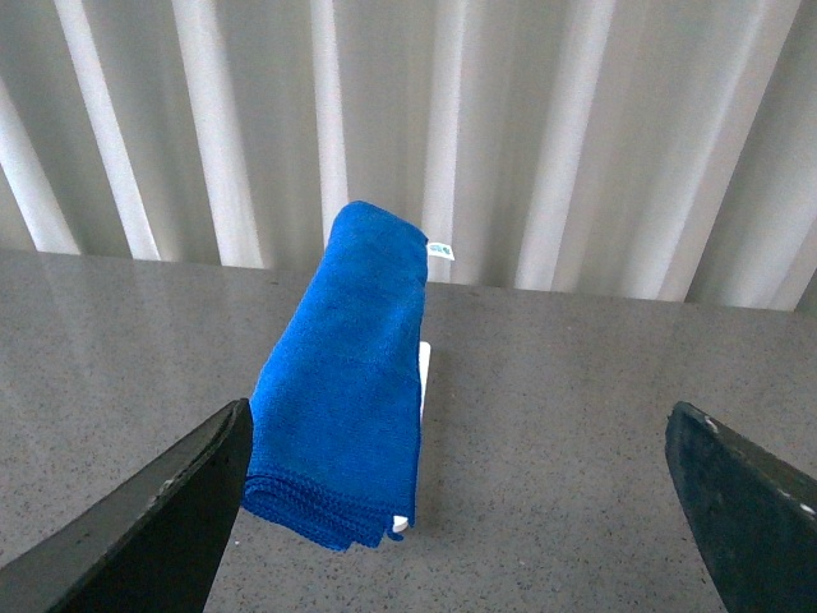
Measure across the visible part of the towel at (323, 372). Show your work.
True size ≈ 10.0 cm
Endpoints: (265, 364), (425, 387)
Size in pixels = √((425 - 265)² + (387 - 364)²) = 162 px
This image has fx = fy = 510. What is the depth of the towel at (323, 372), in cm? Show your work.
Distance from the camera = focal length × true size / size in pixels = 510 × 10.0 / 162 = 31.5 cm
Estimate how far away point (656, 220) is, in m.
0.672
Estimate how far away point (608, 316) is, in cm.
68.2
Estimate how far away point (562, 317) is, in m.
0.673
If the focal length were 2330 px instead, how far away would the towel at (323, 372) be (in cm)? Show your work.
Distance from the camera = focal length × true size / size in pixels = 2330 × 10.0 / 162 = 143.8 cm
